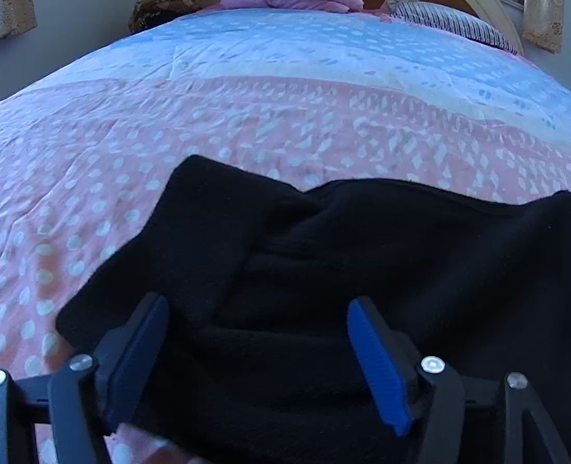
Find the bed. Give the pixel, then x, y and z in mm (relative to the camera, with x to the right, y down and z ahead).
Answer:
(6, 239), at (-168, 7, 139)

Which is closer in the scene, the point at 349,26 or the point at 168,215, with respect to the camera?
the point at 168,215

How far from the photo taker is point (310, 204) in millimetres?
145

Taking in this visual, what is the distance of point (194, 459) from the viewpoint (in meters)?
0.082

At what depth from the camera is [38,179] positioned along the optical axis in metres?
0.180

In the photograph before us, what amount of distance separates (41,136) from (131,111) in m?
0.095

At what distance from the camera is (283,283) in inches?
4.77

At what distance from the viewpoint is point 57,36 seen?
1.012m

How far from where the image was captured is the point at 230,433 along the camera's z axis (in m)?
0.084

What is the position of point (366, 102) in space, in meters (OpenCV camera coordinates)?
(0.084, -0.130, 0.299)

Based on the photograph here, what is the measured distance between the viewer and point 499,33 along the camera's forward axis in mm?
1048

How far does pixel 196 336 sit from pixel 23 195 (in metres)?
0.173

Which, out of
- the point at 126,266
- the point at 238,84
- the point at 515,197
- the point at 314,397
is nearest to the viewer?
the point at 314,397

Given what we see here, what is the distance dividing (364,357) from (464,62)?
0.747 m

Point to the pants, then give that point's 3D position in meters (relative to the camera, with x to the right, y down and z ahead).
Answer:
(370, 280), at (0.035, 0.019, 0.125)

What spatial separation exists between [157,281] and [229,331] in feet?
0.114

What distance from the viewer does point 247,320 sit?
0.369 ft

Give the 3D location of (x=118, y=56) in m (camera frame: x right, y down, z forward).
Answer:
(-0.300, -0.322, 0.462)

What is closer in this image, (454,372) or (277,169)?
(454,372)
